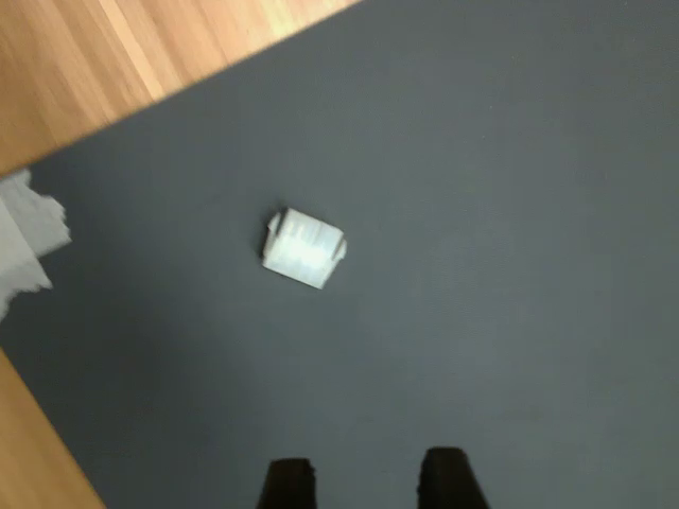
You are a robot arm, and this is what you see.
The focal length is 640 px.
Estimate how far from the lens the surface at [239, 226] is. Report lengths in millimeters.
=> About 252 millimeters
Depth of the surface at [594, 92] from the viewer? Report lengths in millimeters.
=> About 269 millimeters
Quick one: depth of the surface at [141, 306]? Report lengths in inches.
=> About 9.9 inches
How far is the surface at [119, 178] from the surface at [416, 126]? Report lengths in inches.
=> About 4.6 inches
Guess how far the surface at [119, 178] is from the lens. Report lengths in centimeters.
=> About 24.2 centimeters
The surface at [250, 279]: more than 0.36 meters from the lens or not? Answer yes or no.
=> No
